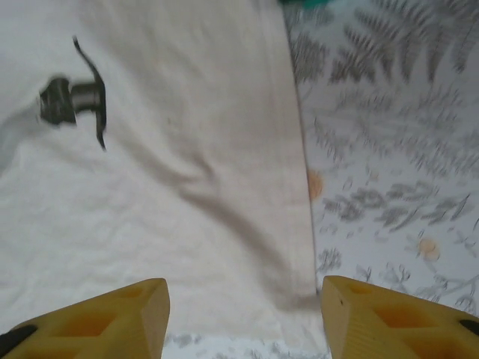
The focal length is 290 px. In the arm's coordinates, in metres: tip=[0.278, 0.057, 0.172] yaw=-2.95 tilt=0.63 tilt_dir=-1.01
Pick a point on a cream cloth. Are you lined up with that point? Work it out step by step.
Cream cloth: at (193, 200)
Going straight down, the gripper lands at: (291, 247)
Gap right in the image: about -0.090 m
Gap up in the image: about 0.044 m
Image right, in the arm's axes = (cos(yaw), sin(yaw)) = (cos(-2.95), sin(-2.95)) = (-0.982, -0.190)
Image up, in the arm's axes = (-sin(yaw), cos(yaw)) = (0.190, -0.982)
Move = gap right * image right + gap up * image up = -0.090 * (-0.982, -0.190) + 0.044 * (0.190, -0.982) = (0.097, -0.026) m
Target = tip + move = (0.278, 0.057) + (0.097, -0.026) = (0.375, 0.031) m
Distance to move = sqrt(0.097^2 + (-0.026)^2) = 0.100 m
Lined up (within 0.02 m)? 0.100 >= 0.02, so no
